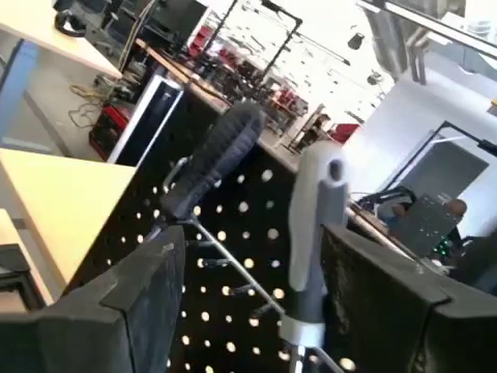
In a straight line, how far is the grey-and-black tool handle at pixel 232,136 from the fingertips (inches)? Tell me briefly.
Estimated at 3.8 inches.
